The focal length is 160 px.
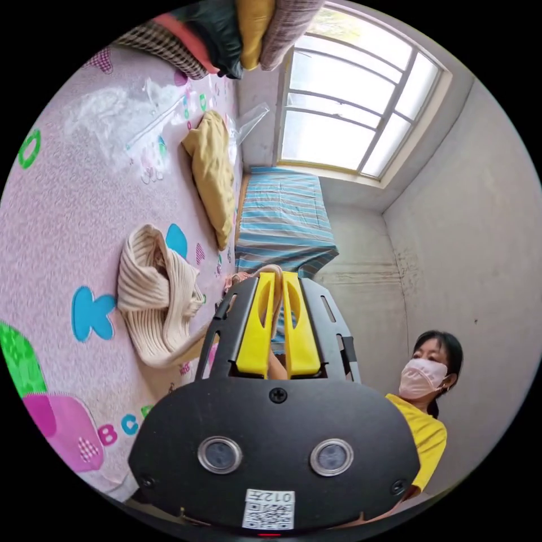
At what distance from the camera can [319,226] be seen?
5.344 feet

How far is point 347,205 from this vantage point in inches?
101.75

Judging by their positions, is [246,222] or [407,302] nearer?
[246,222]

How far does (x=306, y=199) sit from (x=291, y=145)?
2.996ft

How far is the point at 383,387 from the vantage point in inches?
74.87

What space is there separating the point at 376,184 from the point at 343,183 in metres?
0.665

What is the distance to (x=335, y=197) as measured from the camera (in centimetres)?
240.6

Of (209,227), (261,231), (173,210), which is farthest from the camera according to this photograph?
(261,231)

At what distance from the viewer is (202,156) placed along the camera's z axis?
418 mm

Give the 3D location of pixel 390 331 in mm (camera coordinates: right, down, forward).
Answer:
(1934, 916, 2108)

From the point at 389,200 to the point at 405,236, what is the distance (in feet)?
2.442

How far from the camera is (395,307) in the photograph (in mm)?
2198

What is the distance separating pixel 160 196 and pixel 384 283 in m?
2.913

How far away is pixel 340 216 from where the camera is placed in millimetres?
2495

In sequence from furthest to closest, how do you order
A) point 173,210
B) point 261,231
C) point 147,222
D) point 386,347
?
point 386,347 → point 261,231 → point 173,210 → point 147,222

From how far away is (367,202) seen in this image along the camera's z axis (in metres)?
2.452

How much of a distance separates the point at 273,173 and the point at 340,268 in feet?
5.404

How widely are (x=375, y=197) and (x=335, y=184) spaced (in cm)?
87.0

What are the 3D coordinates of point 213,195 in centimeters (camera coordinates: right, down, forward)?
(-24.4, -32.5, 57.0)

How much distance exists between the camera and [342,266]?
2.262 metres

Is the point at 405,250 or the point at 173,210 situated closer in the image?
the point at 173,210

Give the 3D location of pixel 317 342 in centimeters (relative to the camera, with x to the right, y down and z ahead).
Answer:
(2.2, 3.2, 7.2)

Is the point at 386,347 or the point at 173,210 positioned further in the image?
the point at 386,347
